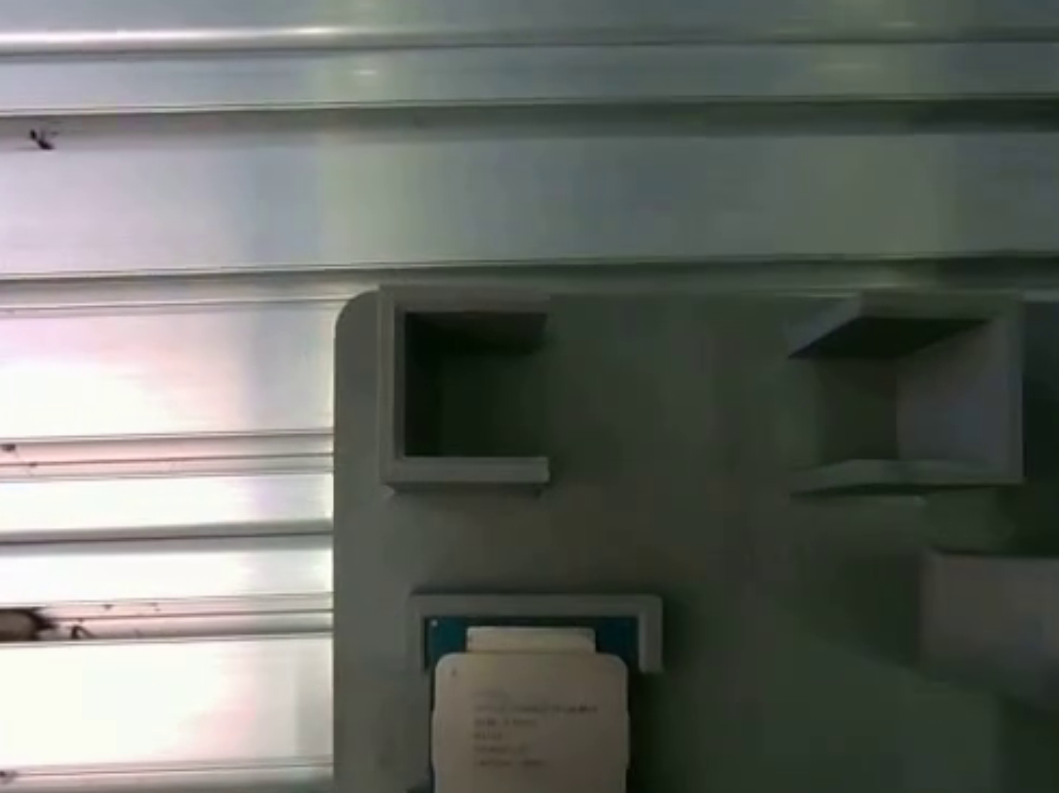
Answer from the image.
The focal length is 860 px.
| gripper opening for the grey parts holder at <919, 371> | 4.6cm |
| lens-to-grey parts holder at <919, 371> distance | 19.3cm |
